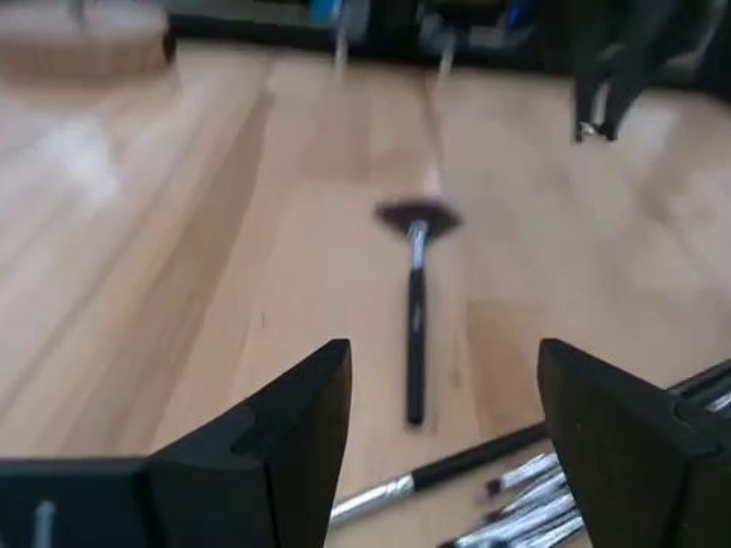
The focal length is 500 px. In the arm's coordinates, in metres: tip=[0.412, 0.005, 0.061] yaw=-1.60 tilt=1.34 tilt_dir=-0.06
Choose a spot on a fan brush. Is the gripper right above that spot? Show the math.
Fan brush: pixel (414, 311)
Spot straight below the gripper: (416, 524)
Offset right in the picture: about 0.000 m
Offset up in the picture: about 0.091 m
Picture right, in the arm's axes = (cos(yaw), sin(yaw)) = (cos(-1.60), sin(-1.60)) = (-0.029, -1.000)
Picture up, in the arm's axes = (-sin(yaw), cos(yaw)) = (1.000, -0.029)
Move = offset right * picture right + offset up * picture up = 0.000 * (-0.029, -1.000) + 0.091 * (1.000, -0.029) = (0.091, -0.003) m
Goal = tip + move = (0.412, 0.005) + (0.091, -0.003) = (0.503, 0.002) m
Distance to move = sqrt(0.091^2 + (-0.003)^2) = 0.091 m
Lined up (within 0.02 m)? 0.091 >= 0.02, so no
